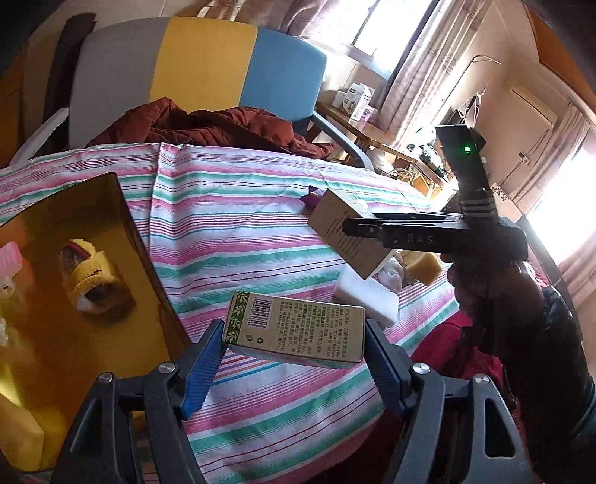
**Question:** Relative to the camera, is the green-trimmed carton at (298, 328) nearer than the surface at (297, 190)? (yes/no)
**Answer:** Yes.

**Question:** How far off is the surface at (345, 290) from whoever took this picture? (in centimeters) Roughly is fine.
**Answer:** 28 cm.

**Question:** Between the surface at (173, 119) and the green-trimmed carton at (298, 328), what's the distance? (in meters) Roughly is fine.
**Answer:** 0.62 m.

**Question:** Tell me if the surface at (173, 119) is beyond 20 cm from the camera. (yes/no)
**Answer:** Yes.

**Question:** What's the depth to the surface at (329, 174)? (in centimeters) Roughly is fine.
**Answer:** 53 cm.

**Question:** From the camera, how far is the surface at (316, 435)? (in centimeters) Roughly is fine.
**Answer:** 17 cm.

